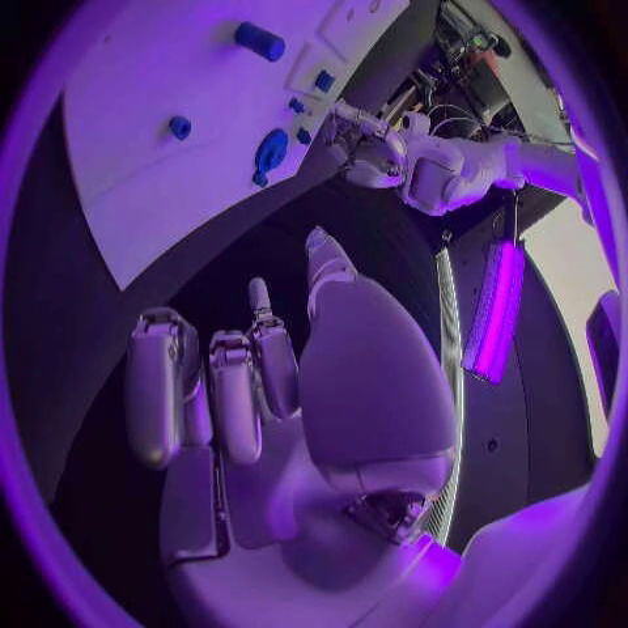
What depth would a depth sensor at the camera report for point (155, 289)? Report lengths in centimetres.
20.3

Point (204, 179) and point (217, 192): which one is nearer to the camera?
point (204, 179)

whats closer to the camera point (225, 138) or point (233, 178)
point (225, 138)

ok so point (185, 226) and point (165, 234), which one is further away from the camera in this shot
point (185, 226)

